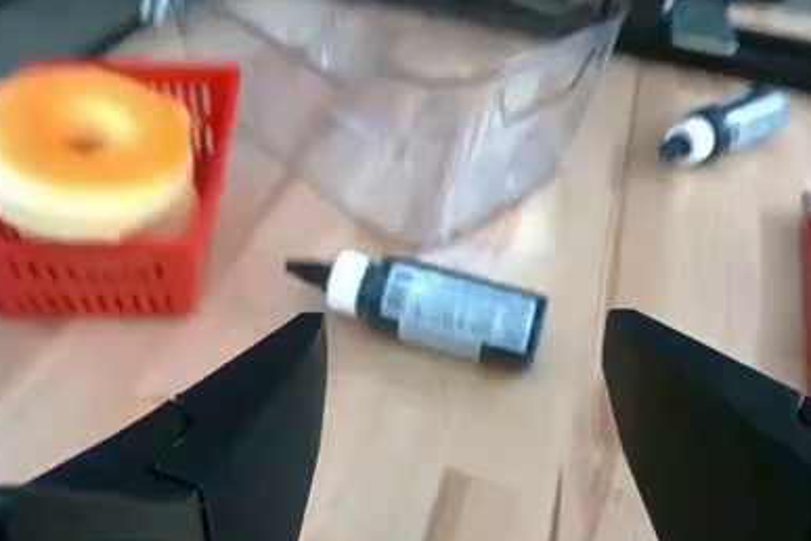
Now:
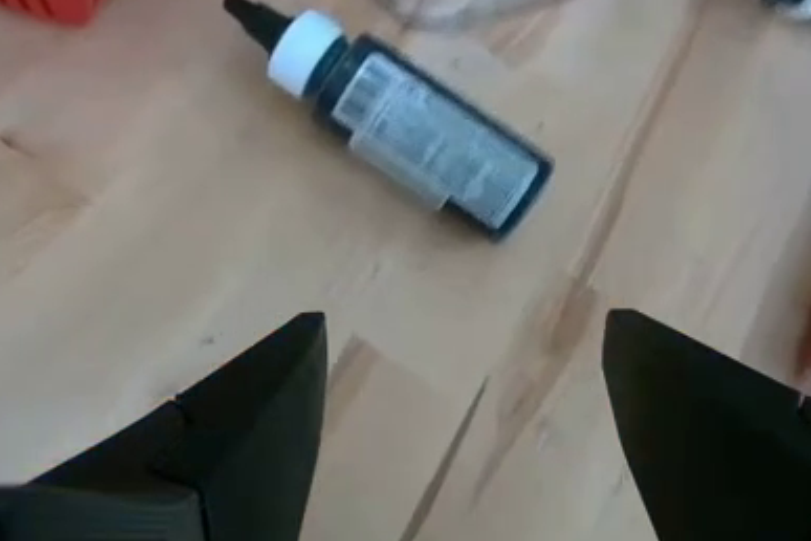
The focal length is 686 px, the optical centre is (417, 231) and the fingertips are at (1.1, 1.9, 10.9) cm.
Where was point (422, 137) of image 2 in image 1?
[448, 304]
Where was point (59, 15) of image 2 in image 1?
[177, 306]
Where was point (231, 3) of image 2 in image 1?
[290, 266]
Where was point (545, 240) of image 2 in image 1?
[568, 357]
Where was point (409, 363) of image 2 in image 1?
[496, 477]
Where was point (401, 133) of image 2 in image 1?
[432, 308]
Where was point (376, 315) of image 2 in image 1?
[459, 449]
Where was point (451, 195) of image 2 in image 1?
[483, 339]
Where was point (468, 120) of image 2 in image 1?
[475, 285]
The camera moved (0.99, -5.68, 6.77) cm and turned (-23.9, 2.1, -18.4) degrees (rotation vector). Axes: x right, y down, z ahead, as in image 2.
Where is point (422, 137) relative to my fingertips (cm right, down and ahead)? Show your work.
In image 1: (448, 304)
Lens distortion: small
Without the rotation = (448, 304) rotated by (23.9, -2.1, 18.4) degrees = (446, 18)
Shift in y = 18 - 137 = -119 px
Pixels from centre = 18 - 231 = -213 px
Depth = (focal length * move down - pixels from centre * move ahead) / shift = (686 * (-5.68) - (-213) * 6.77) / (-119) = (-3896.48 - (-1442.01)) / (-119) = -2454.47 / (-119) = 20.6 cm
Right of the camera = (x - centre x) * depth / focal length = (422 - 417) * 20.6 / 686 = 0.2 cm
Down from the camera = (y - centre y) * depth / focal length = (137 - 231) * 20.6 / 686 = -2.8 cm
From the fingertips = (right, down, depth) - fingertips = (0.2, -2.8, 20.6) - (1.1, 1.9, 10.9) = (-0.9, -4.7, 9.7) cm
Between the fingers? no
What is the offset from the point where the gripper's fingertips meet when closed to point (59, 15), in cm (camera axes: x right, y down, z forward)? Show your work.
In image 1: (177, 306)
Lens distortion: small
Without the rotation = (177, 306) rotated by (23.9, -2.1, 18.4) degrees = (167, -77)
Shift in x = 167 - 59 = 108 px
Pixels from centre = 167 - 417 = -250 px
Depth = (focal length * move right - pixels from centre * move ahead) / shift = (686 * 0.99 - (-250) * 6.77) / 108 = (679.14 - (-1692.5)) / 108 = 2371.64 / 108 = 22.0 cm
Right of the camera = (x - centre x) * depth / focal length = (59 - 417) * 22.0 / 686 = -11.5 cm
Down from the camera = (y - centre y) * depth / focal length = (15 - 231) * 22.0 / 686 = -6.9 cm
From the fingertips = (right, down, depth) - fingertips = (-11.5, -6.9, 22.0) - (1.1, 1.9, 10.9) = (-12.6, -8.8, 11.1) cm
Between the fingers? no
